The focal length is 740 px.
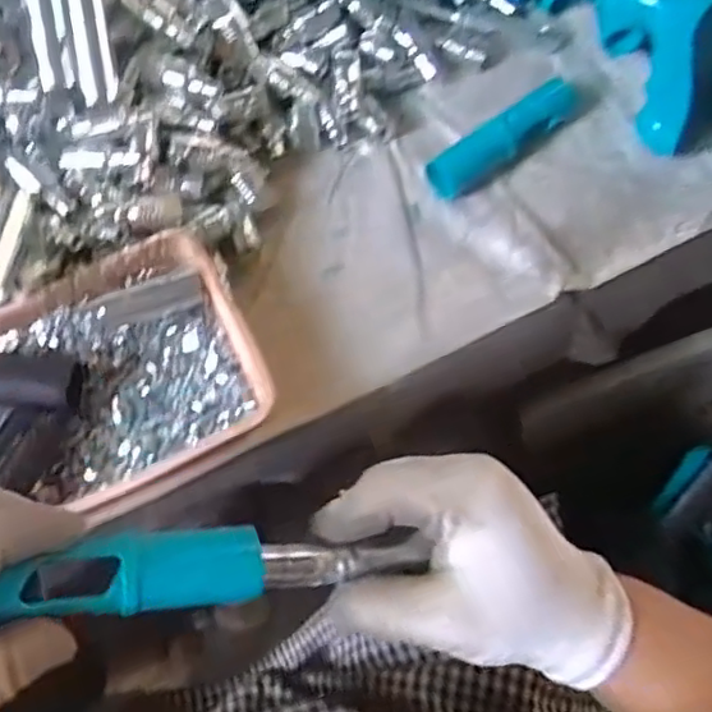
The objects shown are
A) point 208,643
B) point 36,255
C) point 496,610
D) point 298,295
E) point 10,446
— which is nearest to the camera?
point 496,610

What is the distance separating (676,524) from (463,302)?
1.276 ft

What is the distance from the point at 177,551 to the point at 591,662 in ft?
0.593

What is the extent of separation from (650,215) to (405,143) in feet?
0.567

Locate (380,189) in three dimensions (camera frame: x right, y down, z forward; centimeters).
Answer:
(1.6, -11.9, 52.6)

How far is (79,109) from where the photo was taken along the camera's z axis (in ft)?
1.436

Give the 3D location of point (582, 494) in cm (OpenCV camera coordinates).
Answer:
(34.1, 20.9, 120.6)

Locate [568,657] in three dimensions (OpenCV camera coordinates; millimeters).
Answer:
(88, 127, 335)

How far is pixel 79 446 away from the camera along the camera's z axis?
42.3cm

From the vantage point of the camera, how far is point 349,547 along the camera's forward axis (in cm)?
33.7

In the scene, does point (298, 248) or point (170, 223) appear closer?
point (170, 223)

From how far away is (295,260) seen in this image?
503 millimetres

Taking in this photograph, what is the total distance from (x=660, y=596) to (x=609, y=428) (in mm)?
772

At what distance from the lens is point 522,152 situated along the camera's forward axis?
1.731 feet

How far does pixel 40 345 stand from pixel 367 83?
29.6cm

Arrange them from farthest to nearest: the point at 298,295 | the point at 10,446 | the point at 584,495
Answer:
1. the point at 584,495
2. the point at 298,295
3. the point at 10,446

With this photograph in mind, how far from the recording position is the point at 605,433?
1.121 m

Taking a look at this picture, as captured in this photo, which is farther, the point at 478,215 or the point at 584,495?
the point at 584,495

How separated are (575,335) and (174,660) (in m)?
0.643

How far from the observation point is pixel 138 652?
0.871 meters

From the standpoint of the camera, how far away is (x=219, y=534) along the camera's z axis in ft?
1.023

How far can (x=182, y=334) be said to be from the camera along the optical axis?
452 millimetres

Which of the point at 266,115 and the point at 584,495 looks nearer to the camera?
the point at 266,115
